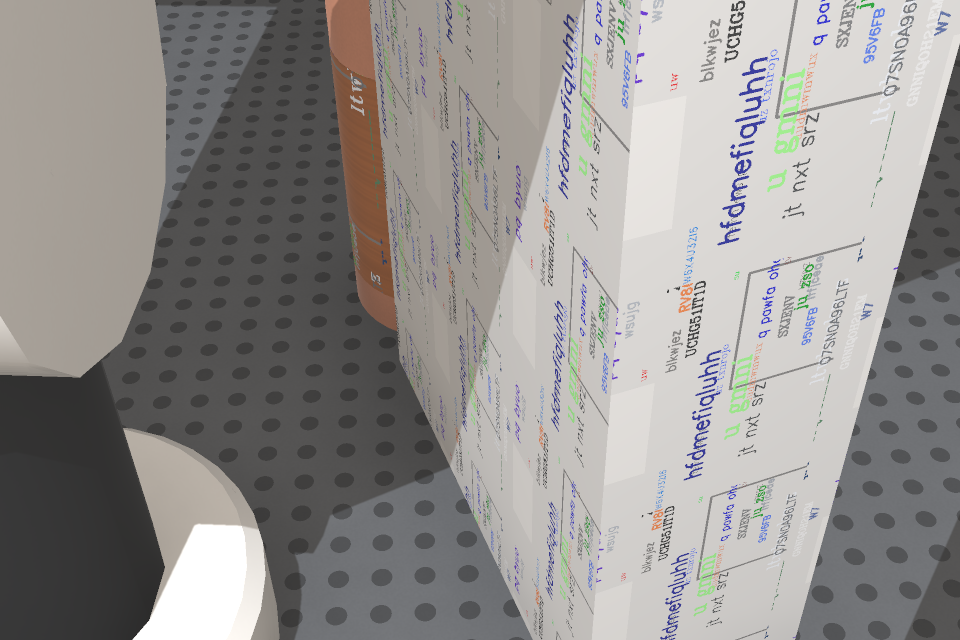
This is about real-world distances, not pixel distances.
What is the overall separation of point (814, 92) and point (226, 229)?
1.011 ft

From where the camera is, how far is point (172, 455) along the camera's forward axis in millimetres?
323

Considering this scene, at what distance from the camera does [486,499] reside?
328 mm

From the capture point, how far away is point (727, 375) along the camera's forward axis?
0.729ft

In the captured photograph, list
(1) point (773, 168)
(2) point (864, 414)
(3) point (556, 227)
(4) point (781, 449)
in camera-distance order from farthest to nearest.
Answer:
(2) point (864, 414) → (4) point (781, 449) → (3) point (556, 227) → (1) point (773, 168)

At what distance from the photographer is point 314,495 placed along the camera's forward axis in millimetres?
357

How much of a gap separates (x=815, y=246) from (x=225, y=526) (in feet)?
0.556

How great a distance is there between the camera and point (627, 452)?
0.226 m

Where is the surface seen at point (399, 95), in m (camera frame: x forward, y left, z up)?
(0.307, 0.021, 0.057)

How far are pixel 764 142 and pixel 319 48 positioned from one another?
40.1 centimetres

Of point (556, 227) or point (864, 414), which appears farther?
point (864, 414)

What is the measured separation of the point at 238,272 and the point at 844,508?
0.224 metres

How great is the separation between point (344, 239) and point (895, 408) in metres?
0.204

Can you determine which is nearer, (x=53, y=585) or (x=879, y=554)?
(x=53, y=585)

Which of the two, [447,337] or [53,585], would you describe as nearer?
[53,585]

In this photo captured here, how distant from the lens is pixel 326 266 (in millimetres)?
438

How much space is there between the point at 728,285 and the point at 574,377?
3.8 cm

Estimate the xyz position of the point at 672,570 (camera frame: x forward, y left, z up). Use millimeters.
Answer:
(259, -41, -54)

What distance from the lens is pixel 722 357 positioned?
0.218m

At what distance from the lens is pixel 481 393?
0.996 feet

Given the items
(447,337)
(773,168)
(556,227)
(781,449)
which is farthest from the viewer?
(447,337)

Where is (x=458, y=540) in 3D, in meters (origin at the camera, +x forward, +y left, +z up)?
(0.344, 0.006, -0.063)

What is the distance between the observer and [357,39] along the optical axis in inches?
13.40
